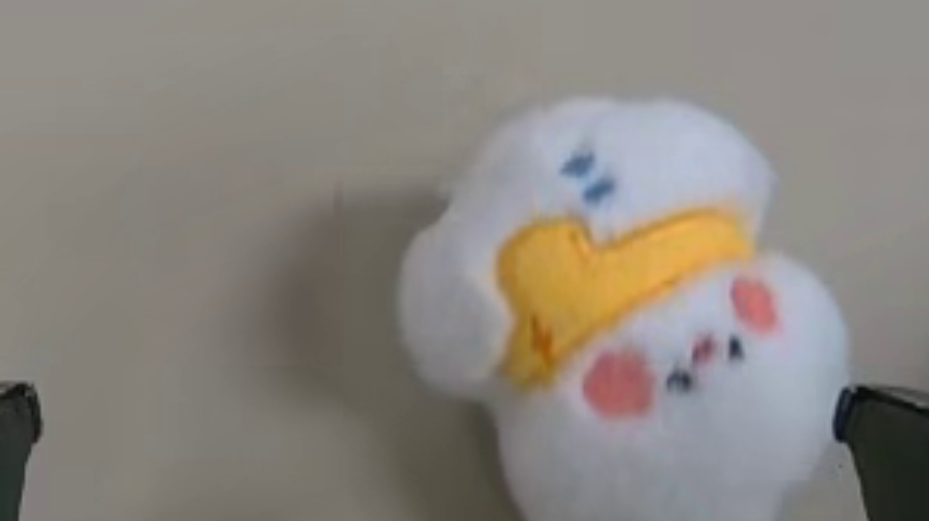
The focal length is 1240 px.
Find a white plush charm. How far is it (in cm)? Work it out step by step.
Pixel: (659, 363)
Opposite edges: (512, 490), (843, 328)
Apparent size = sqrt((843 - 512)^2 + (490 - 328)^2) = 369 px
Physical size: about 5.0 cm
Distance from the camera = focal length * physical size / apparent size = 1240 * 5.0 / 369 = 16.8 cm
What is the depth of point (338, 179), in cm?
21.1
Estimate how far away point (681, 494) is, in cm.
16.1
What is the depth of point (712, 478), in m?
0.161
